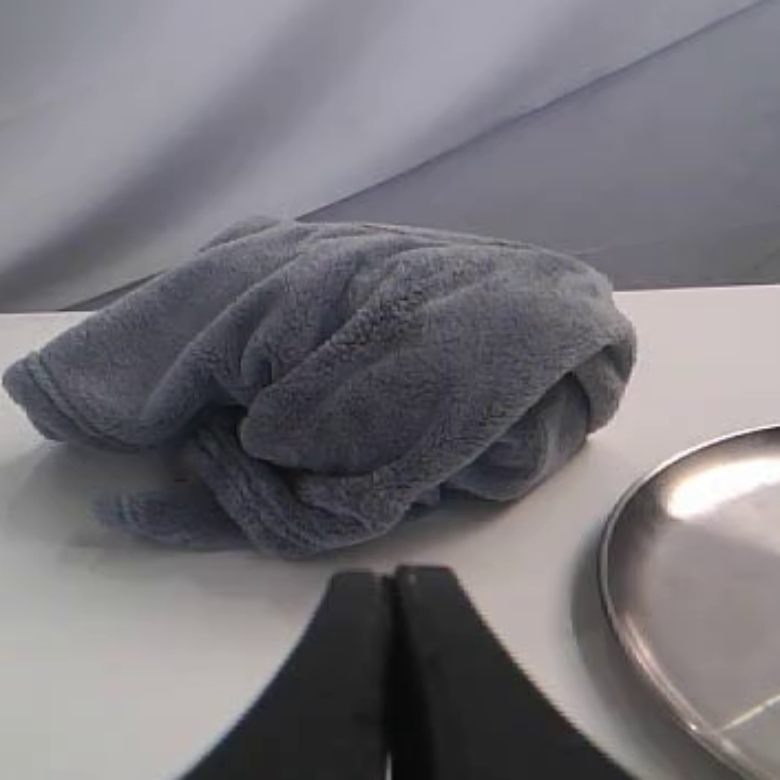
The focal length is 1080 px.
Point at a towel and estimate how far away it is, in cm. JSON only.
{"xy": [345, 374], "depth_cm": 41.7}
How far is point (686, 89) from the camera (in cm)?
107.3
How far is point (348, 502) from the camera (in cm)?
42.4
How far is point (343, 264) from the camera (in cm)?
43.3
